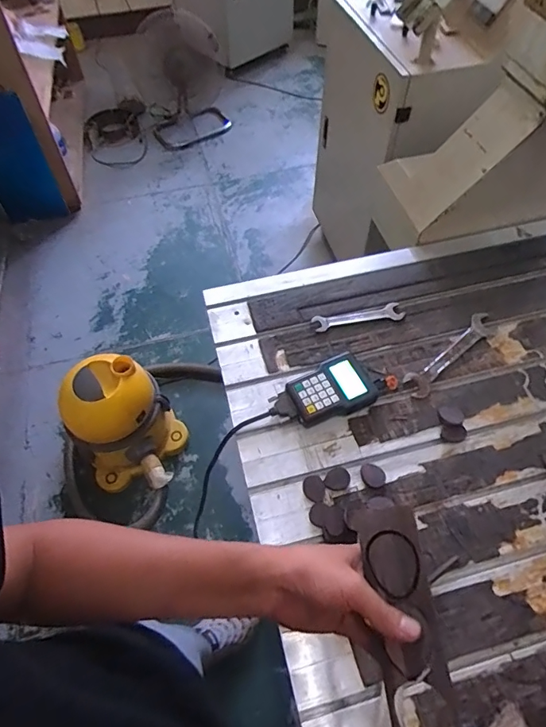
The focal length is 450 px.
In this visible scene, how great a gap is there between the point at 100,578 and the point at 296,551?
6.73 inches

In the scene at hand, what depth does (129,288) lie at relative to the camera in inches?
78.18

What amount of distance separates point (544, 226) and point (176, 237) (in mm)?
1601

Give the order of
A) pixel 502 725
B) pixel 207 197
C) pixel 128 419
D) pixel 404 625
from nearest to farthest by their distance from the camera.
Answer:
pixel 404 625
pixel 502 725
pixel 128 419
pixel 207 197

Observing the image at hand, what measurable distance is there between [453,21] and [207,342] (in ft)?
4.321

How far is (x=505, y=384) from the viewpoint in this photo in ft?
2.866

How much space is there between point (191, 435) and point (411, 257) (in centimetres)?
97.3

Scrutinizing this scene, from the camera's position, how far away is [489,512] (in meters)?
0.757

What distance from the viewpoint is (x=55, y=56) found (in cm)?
209.4

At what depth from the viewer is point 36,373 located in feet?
5.771

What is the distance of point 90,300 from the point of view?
1.938 meters

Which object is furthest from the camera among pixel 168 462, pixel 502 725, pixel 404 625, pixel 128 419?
pixel 168 462

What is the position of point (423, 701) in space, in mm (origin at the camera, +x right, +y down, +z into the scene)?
(198, 445, 632)

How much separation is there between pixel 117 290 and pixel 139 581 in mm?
1763

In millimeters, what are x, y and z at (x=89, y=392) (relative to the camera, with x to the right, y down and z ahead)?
(-520, 81, 1283)

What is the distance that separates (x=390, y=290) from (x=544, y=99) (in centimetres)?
43.8

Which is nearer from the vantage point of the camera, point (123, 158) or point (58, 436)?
point (58, 436)

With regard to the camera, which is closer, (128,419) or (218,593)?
(218,593)

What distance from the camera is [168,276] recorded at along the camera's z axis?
2009 millimetres

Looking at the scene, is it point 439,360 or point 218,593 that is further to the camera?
point 439,360

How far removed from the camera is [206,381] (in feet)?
5.527

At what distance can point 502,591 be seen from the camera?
2.288 ft

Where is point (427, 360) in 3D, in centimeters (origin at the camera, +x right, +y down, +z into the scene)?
(30.2, -0.8, 89.5)
